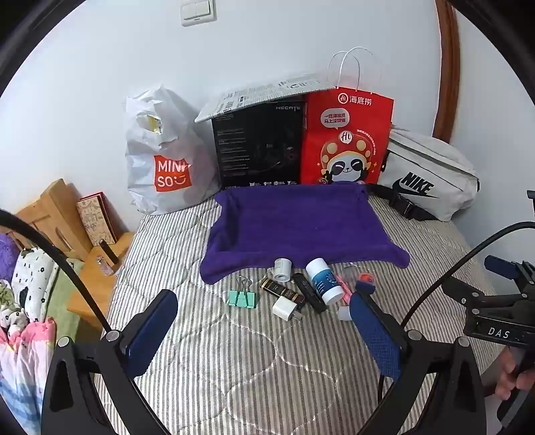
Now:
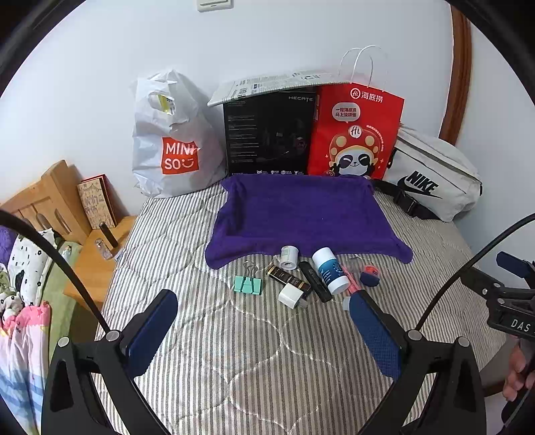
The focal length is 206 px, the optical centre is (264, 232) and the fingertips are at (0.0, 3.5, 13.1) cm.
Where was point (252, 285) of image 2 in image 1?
[247, 298]
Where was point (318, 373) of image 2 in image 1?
[314, 384]
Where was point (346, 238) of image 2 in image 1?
[340, 247]
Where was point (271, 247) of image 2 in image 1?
[264, 260]
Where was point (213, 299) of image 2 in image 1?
[209, 313]
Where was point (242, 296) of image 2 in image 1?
[237, 310]
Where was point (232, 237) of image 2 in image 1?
[226, 252]
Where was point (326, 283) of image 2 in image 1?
[320, 294]
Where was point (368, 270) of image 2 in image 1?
[364, 278]
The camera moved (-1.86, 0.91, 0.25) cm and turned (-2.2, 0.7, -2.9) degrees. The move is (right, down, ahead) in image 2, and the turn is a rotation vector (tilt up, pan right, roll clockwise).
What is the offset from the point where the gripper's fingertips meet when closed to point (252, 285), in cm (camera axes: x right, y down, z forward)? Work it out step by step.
Same point in image 1: (247, 298)
Lens distortion: too large to triangulate
Depth by eye ≈ 31.7 cm
Right of the camera ≈ -1.8 cm
Down from the camera ≈ 8.3 cm
Offset = (right, down, depth) − fingertips = (-1.8, 8.3, 31.7) − (0.0, 3.5, 13.1) = (-1.8, 4.8, 18.6) cm
Between the fingers? no
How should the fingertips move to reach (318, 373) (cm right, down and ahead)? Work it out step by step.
Same point in image 1: (314, 384)
Lens distortion: too large to triangulate
Depth by eye ≈ 22.6 cm
Right of the camera ≈ 7.4 cm
Down from the camera ≈ 19.3 cm
Offset = (right, down, depth) − fingertips = (7.4, 19.3, 22.6) − (0.0, 3.5, 13.1) = (7.4, 15.8, 9.5) cm
Between the fingers? no
